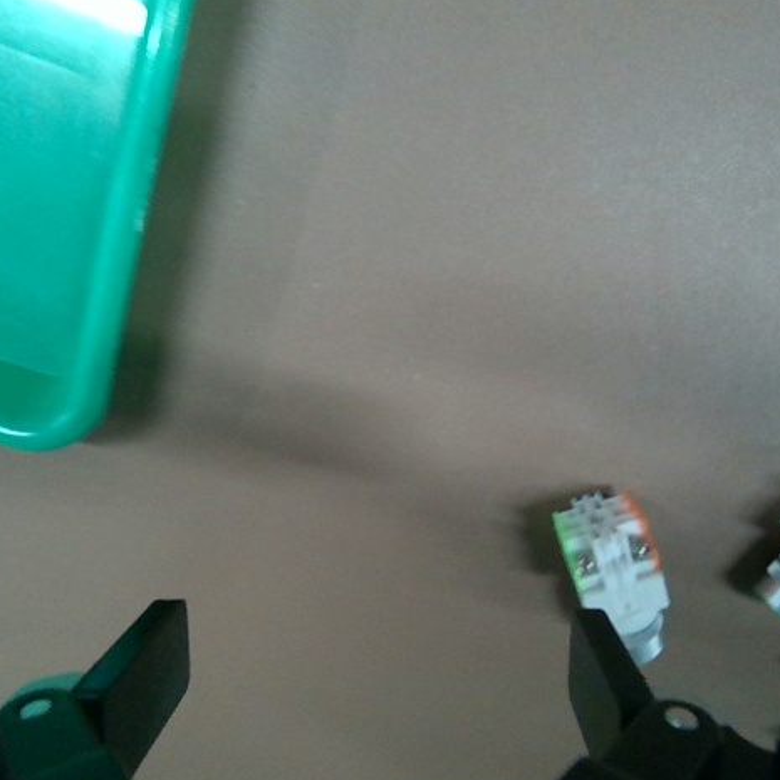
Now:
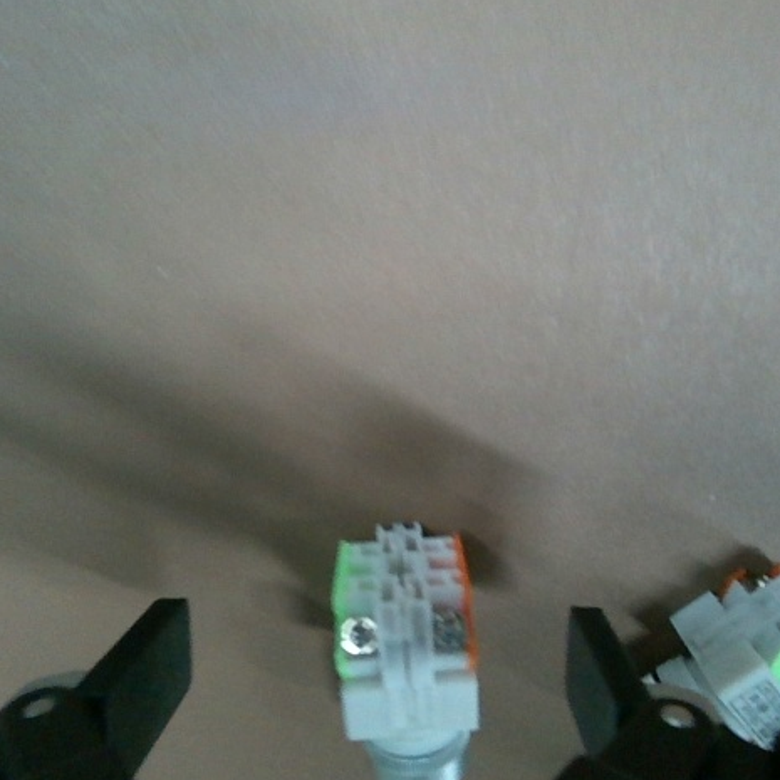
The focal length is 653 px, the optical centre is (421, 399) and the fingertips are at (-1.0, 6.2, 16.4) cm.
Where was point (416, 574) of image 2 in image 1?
[608, 520]
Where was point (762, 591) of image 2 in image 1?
out of view
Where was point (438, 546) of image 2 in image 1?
[615, 501]
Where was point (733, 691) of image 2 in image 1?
out of view
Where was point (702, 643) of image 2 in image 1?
out of view
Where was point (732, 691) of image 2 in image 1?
out of view
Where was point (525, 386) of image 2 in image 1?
[646, 391]
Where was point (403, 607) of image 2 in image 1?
[608, 539]
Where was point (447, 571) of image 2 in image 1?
[626, 514]
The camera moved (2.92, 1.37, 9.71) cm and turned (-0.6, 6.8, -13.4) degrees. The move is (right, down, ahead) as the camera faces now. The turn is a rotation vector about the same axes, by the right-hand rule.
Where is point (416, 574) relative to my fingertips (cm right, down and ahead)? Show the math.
In image 1: (608, 520)
Lens distortion: small
Without the rotation = (608, 520) rotated by (0.6, -6.8, 13.4) degrees = (496, 540)
Shift in x = 496 - 416 = 80 px
Pixels from centre = 496 - 421 = 75 px
Depth = (focal length * move right - pixels from centre * move ahead) / shift = (653 * 2.92 - 75 * 9.71) / 80 = (1906.76 - 728.25) / 80 = 1178.51 / 80 = 14.7 cm
Right of the camera = (x - centre x) * depth / focal length = (416 - 421) * 14.7 / 653 = -0.1 cm
Down from the camera = (y - centre y) * depth / focal length = (574 - 399) * 14.7 / 653 = 3.9 cm
From the fingertips = (right, down, depth) - fingertips = (-0.1, 3.9, 14.7) - (-1.0, 6.2, 16.4) = (0.9, -2.3, -1.7) cm
Would closing now pinch that exact spot? no
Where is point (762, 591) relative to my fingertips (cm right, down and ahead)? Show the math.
In image 1: out of view, so can't triangulate
Estimated depth ≈ 16.8 cm
Right of the camera = (x - centre x) * depth / focal length = (762 - 421) * 16.8 / 653 = 8.8 cm
Down from the camera = (y - centre y) * depth / focal length = (591 - 399) * 16.8 / 653 = 4.9 cm
From the fingertips = (right, down, depth) - fingertips = (8.8, 4.9, 16.8) - (-1.0, 6.2, 16.4) = (9.8, -1.3, 0.4) cm
Would closing now pinch that exact spot? no
